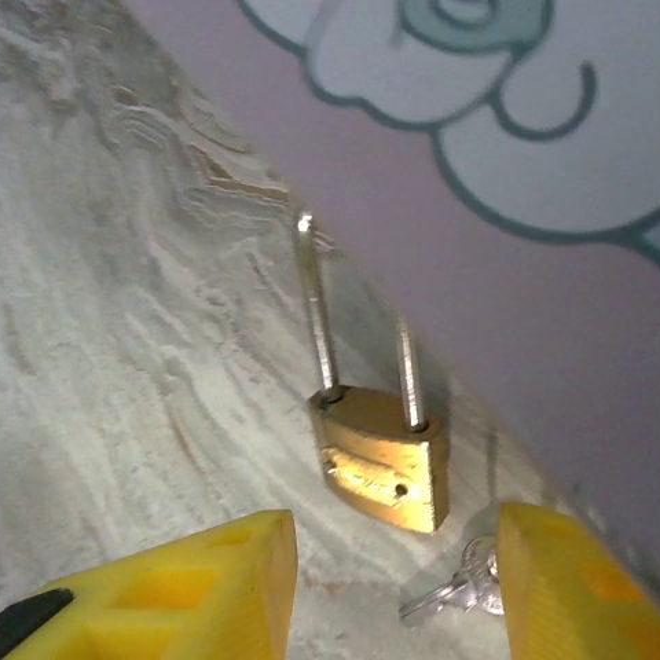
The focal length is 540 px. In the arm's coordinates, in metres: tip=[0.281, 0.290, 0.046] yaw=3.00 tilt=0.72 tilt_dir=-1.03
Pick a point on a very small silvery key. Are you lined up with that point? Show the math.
Very small silvery key: pixel (455, 586)
Where the gripper would land, going straight down: (434, 514)
Offset right in the image ≈ -0.002 m
Offset up in the image ≈ -0.019 m
Image right, in the arm's axes = (cos(yaw), sin(yaw)) = (cos(3.00), sin(3.00)) = (-0.990, 0.141)
Image up, in the arm's axes = (-sin(yaw), cos(yaw)) = (-0.141, -0.990)
Move = offset right × image right + offset up × image up = -0.002 × (-0.990, 0.141) + (-0.019) × (-0.141, -0.990) = (0.005, 0.019) m
Target = tip + move = (0.281, 0.290) + (0.005, 0.019) = (0.286, 0.309) m
Distance to move = √(0.005² + 0.019²) = 0.01965 m
Lined up (within 0.02 m)? 0.01965 < 0.02, so yes
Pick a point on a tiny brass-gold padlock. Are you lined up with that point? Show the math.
Tiny brass-gold padlock: pixel (384, 469)
Where the gripper would land, going straight down: (434, 514)
Offset right in the image ≈ -0.007 m
Offset up in the image ≈ 0.010 m
Image right, in the arm's axes = (cos(yaw), sin(yaw)) = (cos(3.00), sin(3.00)) = (-0.990, 0.141)
Image up, in the arm's axes = (-sin(yaw), cos(yaw)) = (-0.141, -0.990)
Move = offset right × image right + offset up × image up = -0.007 × (-0.990, 0.141) + 0.010 × (-0.141, -0.990) = (0.006, -0.011) m
Target = tip + move = (0.281, 0.290) + (0.006, -0.011) = (0.287, 0.279) m
Distance to move = √(0.006² + (-0.011)²) = 0.013 m
Lined up (within 0.02 m)? 0.013 < 0.02, so yes
